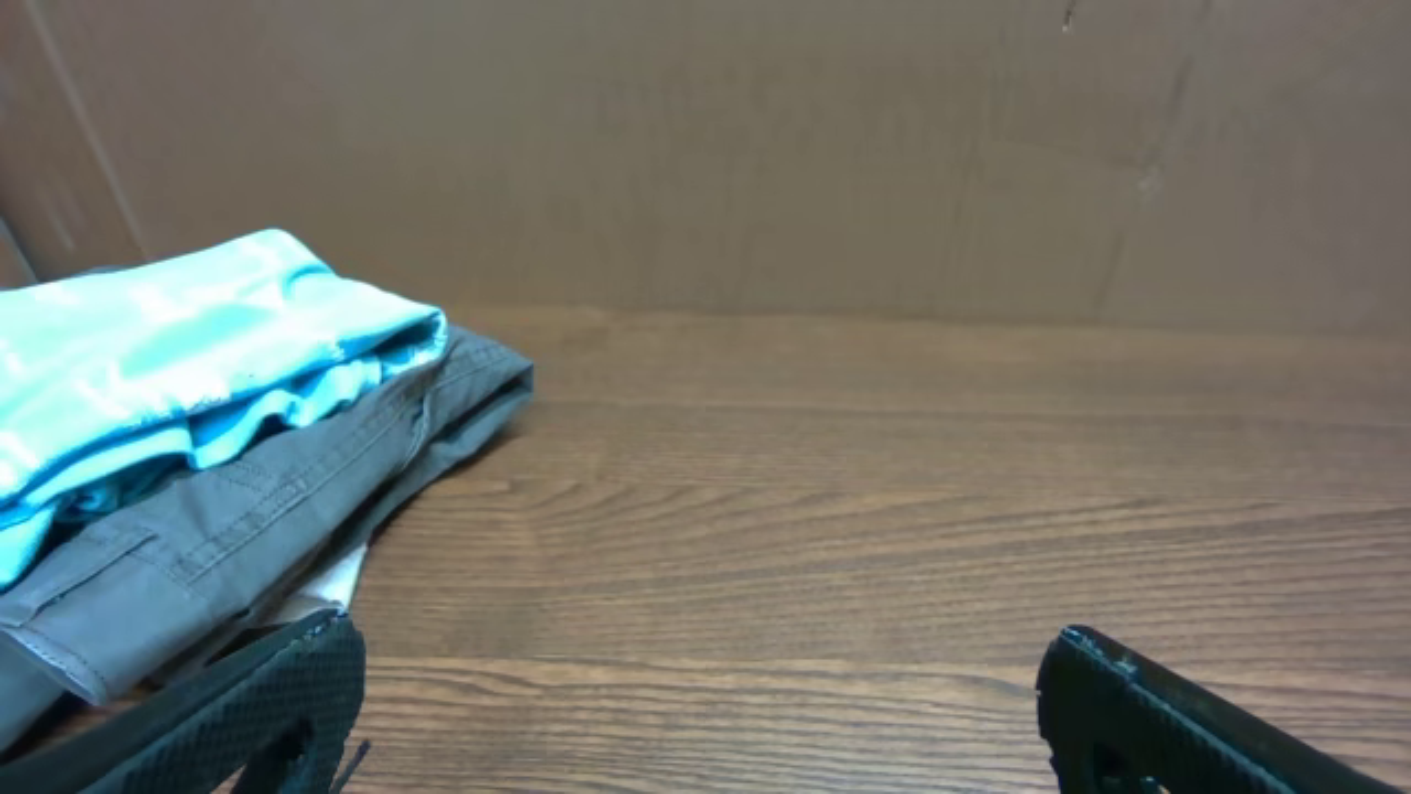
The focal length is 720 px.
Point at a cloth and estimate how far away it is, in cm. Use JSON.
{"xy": [173, 565], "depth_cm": 24.9}
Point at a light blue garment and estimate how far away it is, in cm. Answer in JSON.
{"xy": [184, 349], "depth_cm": 31.6}
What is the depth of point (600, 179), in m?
0.55
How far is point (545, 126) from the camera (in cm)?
53.3
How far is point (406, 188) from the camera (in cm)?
55.6
